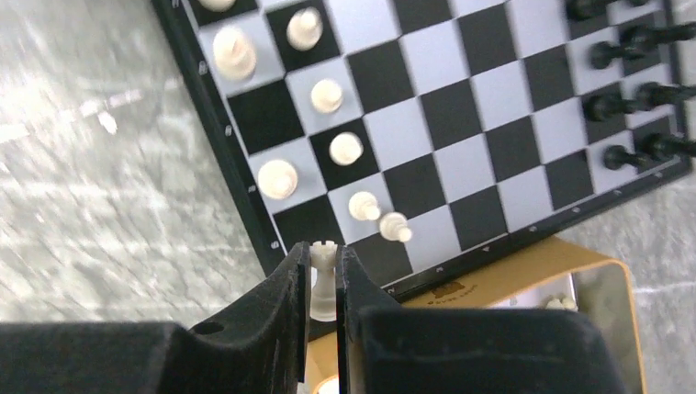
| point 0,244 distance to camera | 0.198 m |
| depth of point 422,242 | 0.231 m |
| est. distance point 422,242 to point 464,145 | 0.060 m |
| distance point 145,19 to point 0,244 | 0.136 m |
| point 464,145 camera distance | 0.227 m |
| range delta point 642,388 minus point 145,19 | 0.047 m |
